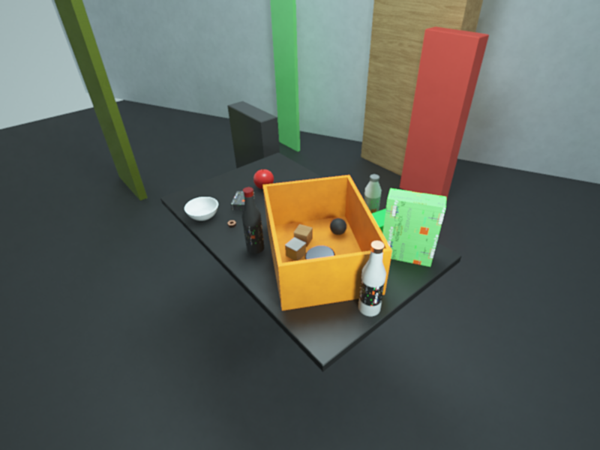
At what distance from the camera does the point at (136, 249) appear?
8.0ft
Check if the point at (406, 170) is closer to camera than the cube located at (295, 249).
Nope
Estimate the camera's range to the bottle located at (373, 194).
4.2ft
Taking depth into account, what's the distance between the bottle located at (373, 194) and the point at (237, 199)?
1.7ft
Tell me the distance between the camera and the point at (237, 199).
4.7ft
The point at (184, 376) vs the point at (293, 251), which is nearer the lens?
The point at (293, 251)
